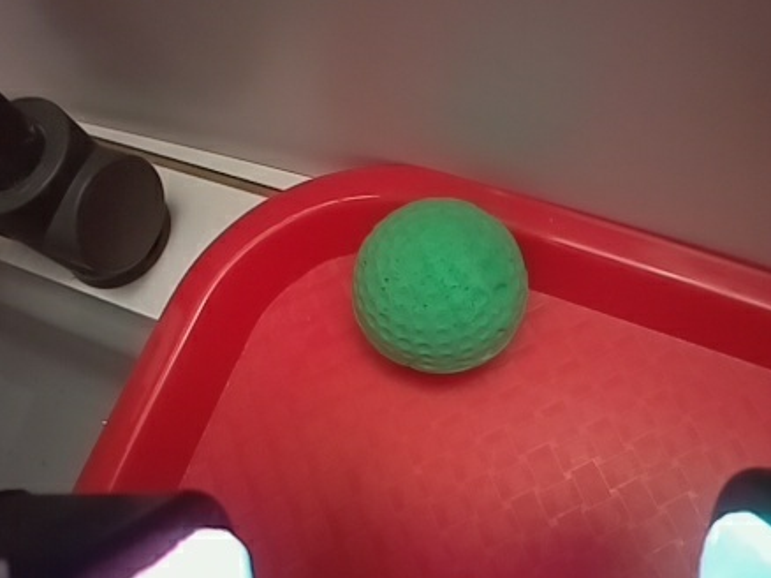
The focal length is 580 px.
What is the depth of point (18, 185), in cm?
13.4
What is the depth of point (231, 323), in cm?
15.7
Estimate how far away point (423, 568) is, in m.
0.141
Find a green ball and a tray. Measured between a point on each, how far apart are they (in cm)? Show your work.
Green ball: at (440, 288), depth ≈ 12.8 cm
Tray: at (476, 541), depth ≈ 14.2 cm
Offset in the image plane ≈ 6.2 cm
Depth offset = 14.2 − 12.8 = 1.4 cm
Distance = √(offset in the image plane² + depth offset²) = √(6.2² + 1.4²) = 6.4 cm
